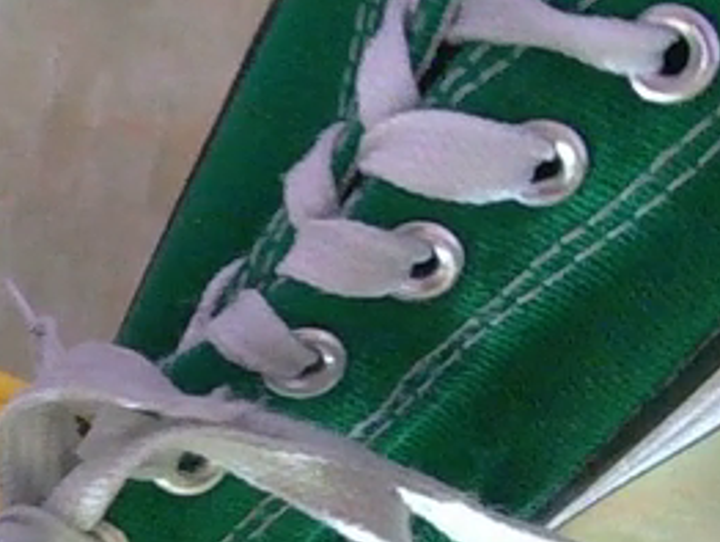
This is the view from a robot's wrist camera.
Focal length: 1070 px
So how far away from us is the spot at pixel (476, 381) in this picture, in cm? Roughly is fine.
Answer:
~12 cm
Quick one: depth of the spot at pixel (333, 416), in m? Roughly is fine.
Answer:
~0.12 m
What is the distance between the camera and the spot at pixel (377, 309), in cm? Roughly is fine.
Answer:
~12 cm
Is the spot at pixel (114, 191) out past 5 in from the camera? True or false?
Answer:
true
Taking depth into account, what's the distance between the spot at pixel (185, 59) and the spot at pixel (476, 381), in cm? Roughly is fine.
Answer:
~11 cm
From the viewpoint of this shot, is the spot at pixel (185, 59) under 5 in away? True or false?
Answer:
false
